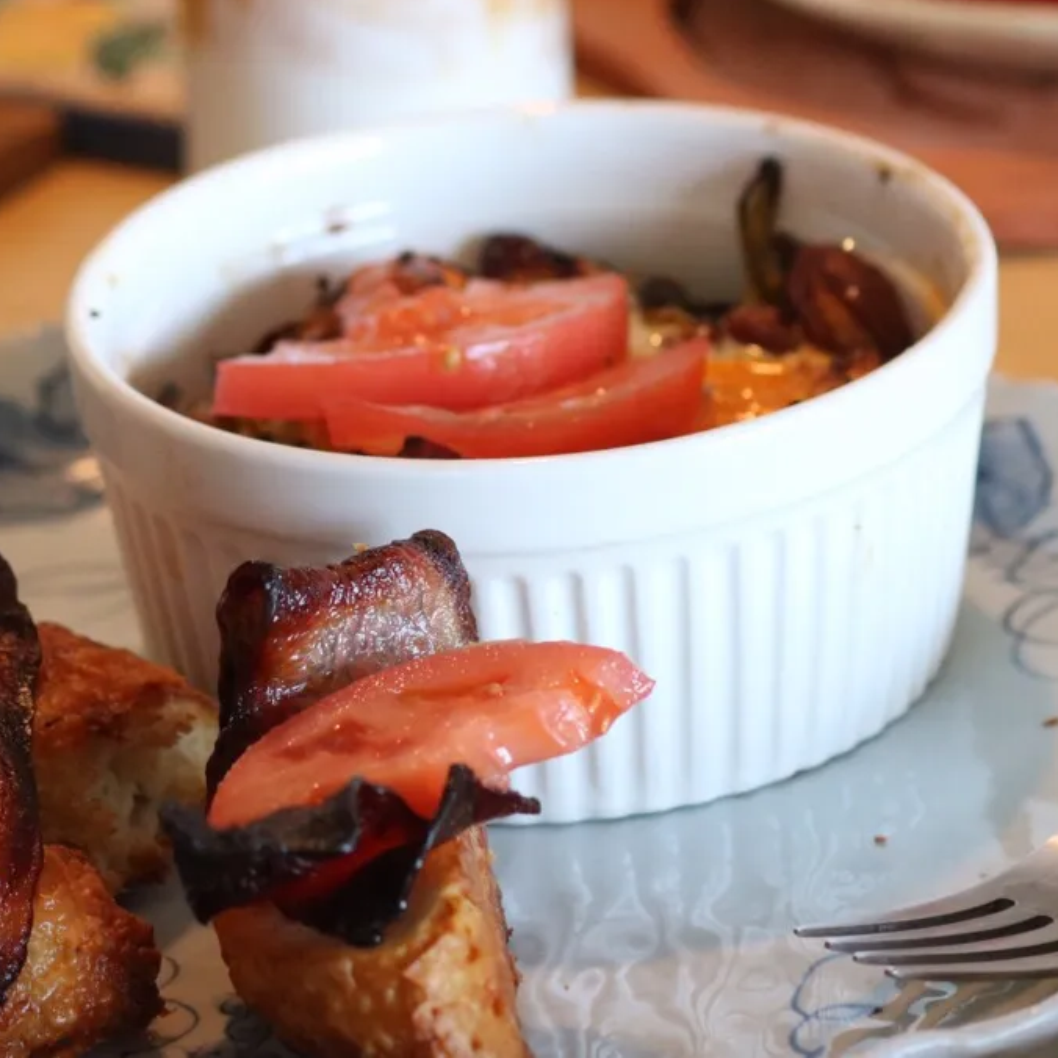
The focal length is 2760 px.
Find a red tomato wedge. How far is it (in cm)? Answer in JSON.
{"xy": [435, 726], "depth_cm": 24.9}
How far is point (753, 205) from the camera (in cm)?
34.3
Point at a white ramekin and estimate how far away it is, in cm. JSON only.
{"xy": [593, 540], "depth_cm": 27.9}
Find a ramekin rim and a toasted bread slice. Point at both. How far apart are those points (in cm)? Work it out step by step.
Ramekin rim: at (478, 468), depth ≈ 27.5 cm
Toasted bread slice: at (115, 752), depth ≈ 28.9 cm
Difference across the image ≈ 4.8 cm
Depth difference = 28.9 - 27.5 = 1.4 cm
Total distance = sqrt(difference across the image^2 + depth difference^2) = sqrt(4.8^2 + 1.4^2) = 5.0 cm
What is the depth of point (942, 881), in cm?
28.2
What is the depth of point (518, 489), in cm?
27.6
